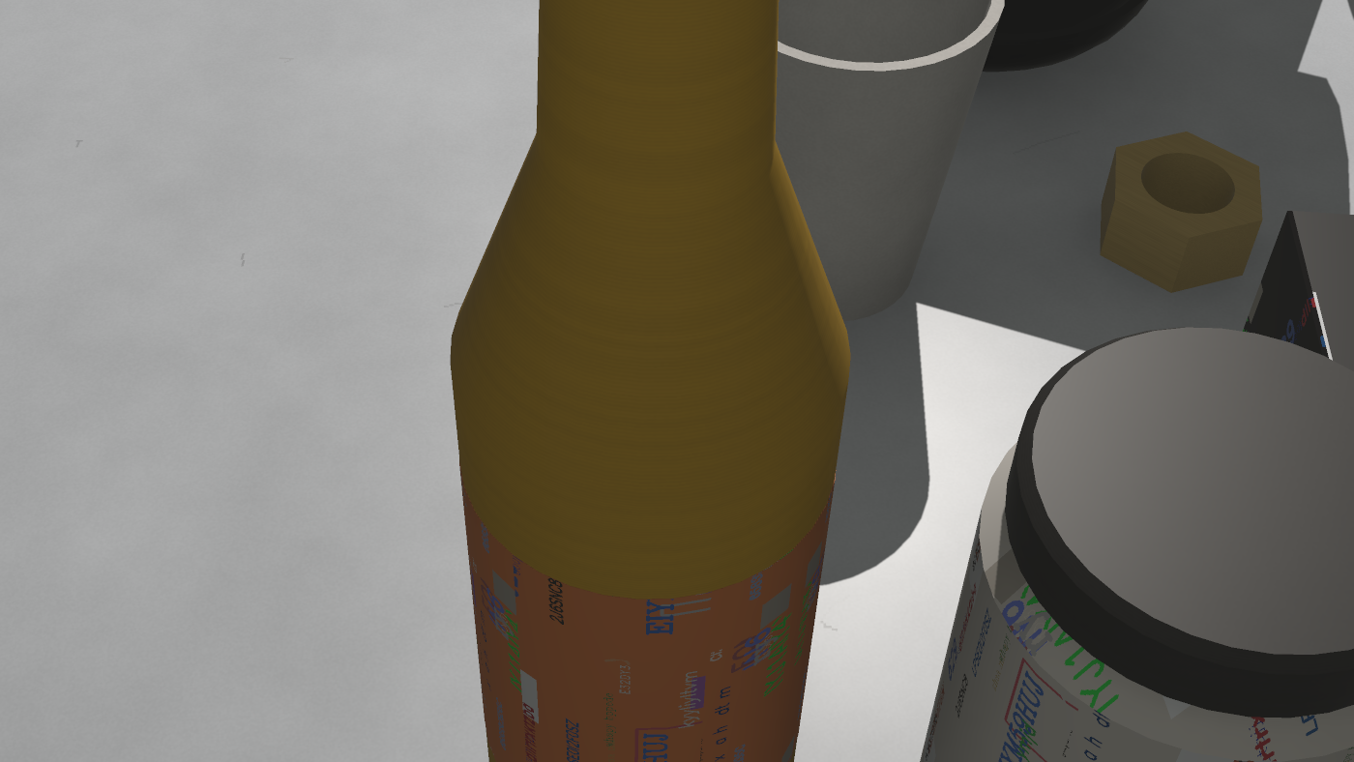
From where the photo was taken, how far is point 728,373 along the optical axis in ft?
0.79

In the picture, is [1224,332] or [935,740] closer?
[1224,332]

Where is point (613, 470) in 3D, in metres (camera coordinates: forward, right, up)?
(0.244, -0.009, -0.012)

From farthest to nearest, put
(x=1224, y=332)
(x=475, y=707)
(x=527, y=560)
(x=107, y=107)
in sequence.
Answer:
(x=107, y=107) → (x=475, y=707) → (x=1224, y=332) → (x=527, y=560)

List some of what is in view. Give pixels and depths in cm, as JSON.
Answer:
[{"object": "cup", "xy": [874, 128], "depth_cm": 40.8}]

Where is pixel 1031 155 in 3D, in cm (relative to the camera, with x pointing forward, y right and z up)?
(51.4, 10.3, 6.5)

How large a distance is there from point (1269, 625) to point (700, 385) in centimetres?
8.8

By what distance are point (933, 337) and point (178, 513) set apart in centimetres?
19.5

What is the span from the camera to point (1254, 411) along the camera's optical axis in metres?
0.28

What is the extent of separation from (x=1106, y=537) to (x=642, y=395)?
74 millimetres

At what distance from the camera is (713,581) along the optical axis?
0.26 m

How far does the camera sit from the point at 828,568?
0.41m

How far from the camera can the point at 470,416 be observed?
0.838 ft

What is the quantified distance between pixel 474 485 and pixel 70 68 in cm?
32.2

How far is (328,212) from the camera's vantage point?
1.606 feet

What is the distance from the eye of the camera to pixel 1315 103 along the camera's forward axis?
1.753 ft

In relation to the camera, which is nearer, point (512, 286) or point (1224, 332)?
point (512, 286)

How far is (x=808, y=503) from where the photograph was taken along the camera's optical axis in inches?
10.44
